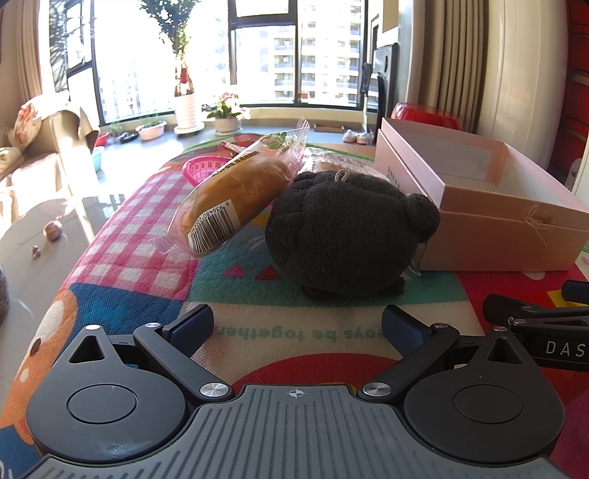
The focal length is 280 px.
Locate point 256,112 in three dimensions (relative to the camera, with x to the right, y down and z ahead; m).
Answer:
(-0.425, -1.341, 2.637)

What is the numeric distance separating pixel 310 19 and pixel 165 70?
168.6 centimetres

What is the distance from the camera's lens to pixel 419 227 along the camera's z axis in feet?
0.430

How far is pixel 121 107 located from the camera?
2683mm

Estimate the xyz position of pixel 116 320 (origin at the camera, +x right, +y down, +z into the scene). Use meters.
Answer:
(-0.117, 0.050, 0.146)

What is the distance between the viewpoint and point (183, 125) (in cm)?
244.6

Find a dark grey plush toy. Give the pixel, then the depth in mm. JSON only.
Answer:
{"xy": [346, 231], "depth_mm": 132}

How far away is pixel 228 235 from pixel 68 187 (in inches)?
59.64

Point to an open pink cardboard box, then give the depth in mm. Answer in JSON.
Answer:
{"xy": [489, 206], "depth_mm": 146}

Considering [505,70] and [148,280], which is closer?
[148,280]

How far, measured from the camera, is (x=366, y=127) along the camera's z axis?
2.301 m

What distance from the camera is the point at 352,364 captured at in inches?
5.20

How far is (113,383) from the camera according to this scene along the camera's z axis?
0.176ft

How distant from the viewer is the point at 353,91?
2.568 metres

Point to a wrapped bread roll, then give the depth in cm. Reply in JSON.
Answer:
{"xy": [239, 195], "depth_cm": 14.1}

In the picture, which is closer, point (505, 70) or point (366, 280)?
point (366, 280)

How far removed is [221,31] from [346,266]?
3.105 m

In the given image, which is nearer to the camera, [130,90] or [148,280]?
[148,280]

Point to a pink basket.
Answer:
[202, 168]

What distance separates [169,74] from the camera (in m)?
2.457

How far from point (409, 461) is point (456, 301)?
154 millimetres
